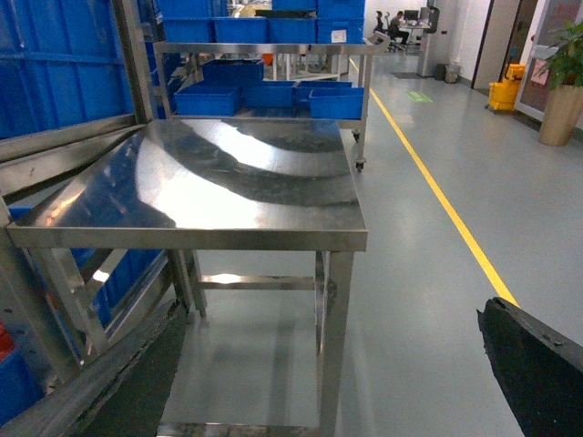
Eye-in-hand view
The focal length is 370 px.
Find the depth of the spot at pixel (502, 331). Roughly 9 cm
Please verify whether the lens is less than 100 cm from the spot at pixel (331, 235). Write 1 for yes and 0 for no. 1
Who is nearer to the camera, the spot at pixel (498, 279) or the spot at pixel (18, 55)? The spot at pixel (18, 55)
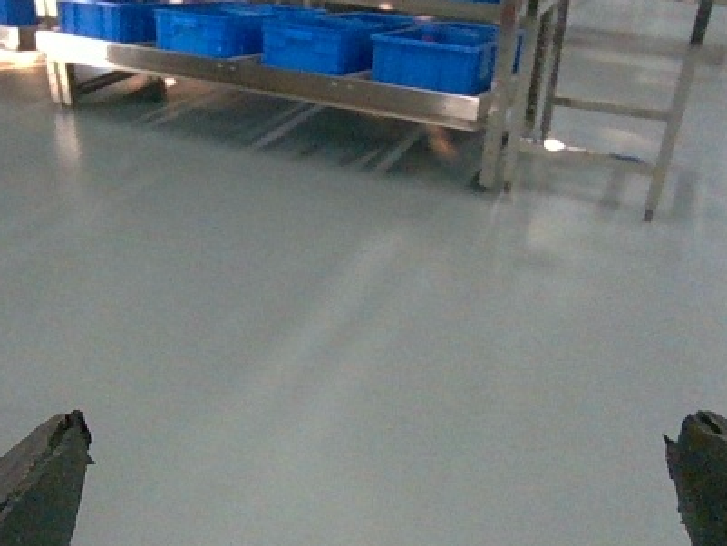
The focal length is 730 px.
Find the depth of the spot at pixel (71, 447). Roughly 9 cm
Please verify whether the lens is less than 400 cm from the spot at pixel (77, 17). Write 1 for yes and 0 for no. 1
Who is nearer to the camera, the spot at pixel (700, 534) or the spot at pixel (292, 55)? The spot at pixel (700, 534)
